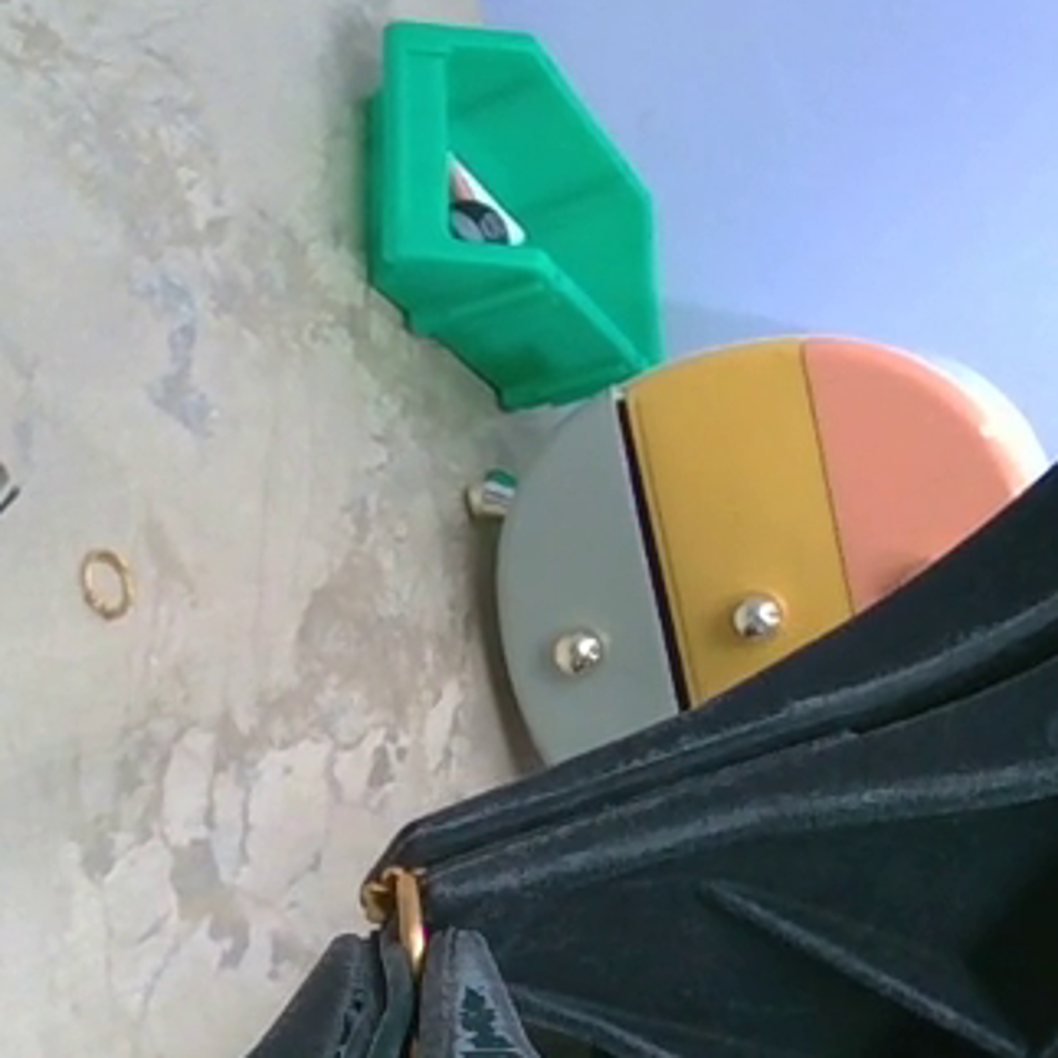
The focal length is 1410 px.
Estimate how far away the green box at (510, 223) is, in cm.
66.2
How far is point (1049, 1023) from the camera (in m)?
0.171
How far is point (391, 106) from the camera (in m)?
0.614
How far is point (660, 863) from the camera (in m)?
0.158
